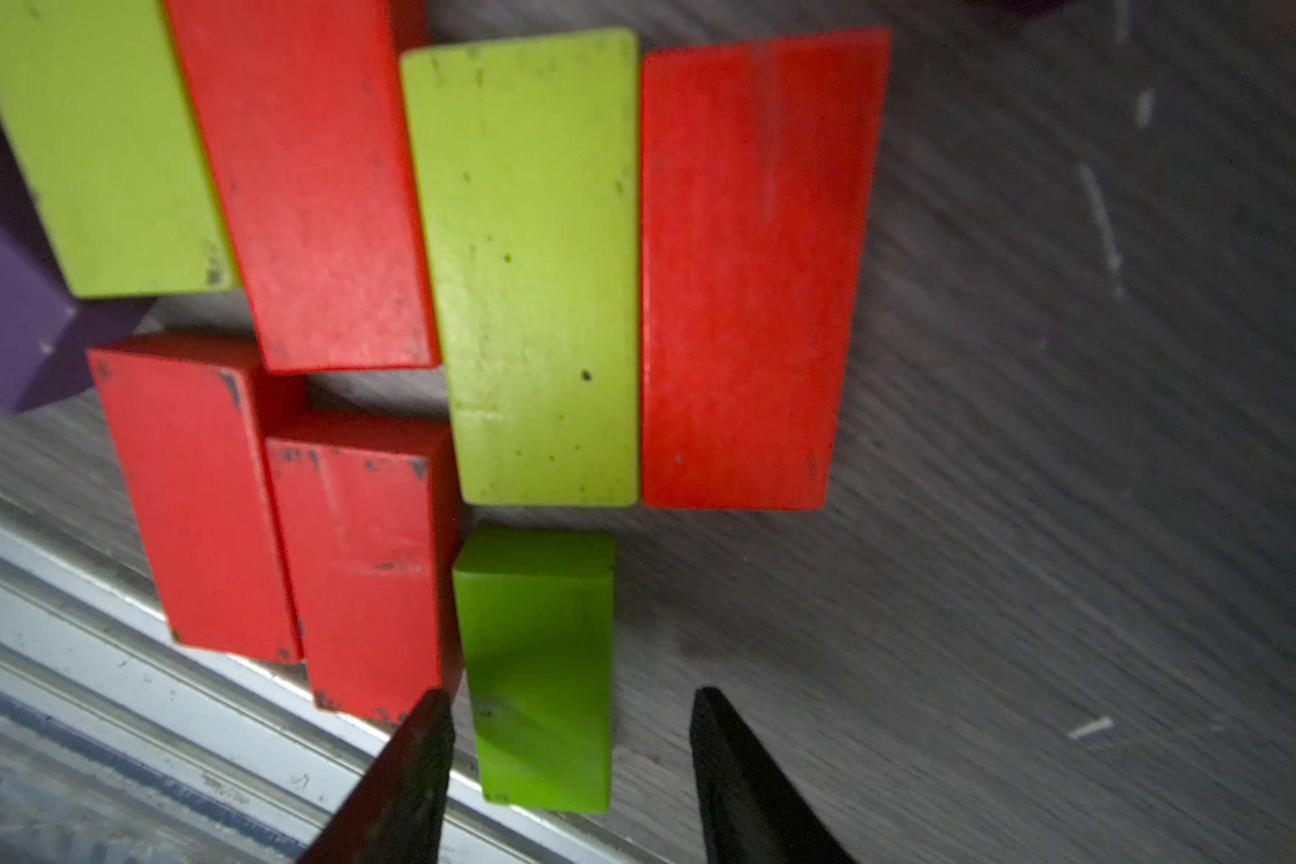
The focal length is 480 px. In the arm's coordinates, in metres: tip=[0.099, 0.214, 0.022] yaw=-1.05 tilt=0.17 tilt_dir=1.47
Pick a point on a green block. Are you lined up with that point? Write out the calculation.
Green block: pixel (532, 621)
Going straight down, the gripper lands at: (585, 709)
Offset right in the image ≈ -0.010 m
Offset up in the image ≈ 0.019 m
Image right, in the arm's axes = (cos(yaw), sin(yaw)) = (cos(-1.05), sin(-1.05)) = (0.498, -0.867)
Image up, in the arm's axes = (-sin(yaw), cos(yaw)) = (0.867, 0.498)
Move = offset right × image right + offset up × image up = -0.010 × (0.498, -0.867) + 0.019 × (0.867, 0.498) = (0.011, 0.018) m
New position = tip + move = (0.099, 0.214) + (0.011, 0.018) = (0.110, 0.232) m
Length of the move = √(0.011² + 0.018²) = 0.021 m
Lined up (within 0.02 m)? 0.021 ≥ 0.02, so no
